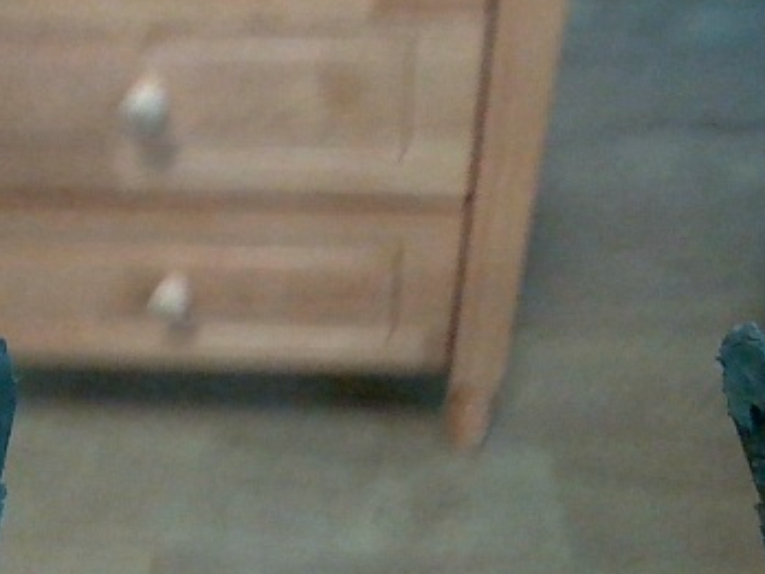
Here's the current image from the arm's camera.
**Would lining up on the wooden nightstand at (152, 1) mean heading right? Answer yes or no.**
no

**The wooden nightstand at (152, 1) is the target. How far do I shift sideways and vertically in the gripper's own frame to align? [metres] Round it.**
0.08 m left and 0.09 m down

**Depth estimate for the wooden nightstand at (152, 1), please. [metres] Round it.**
~0.47 m

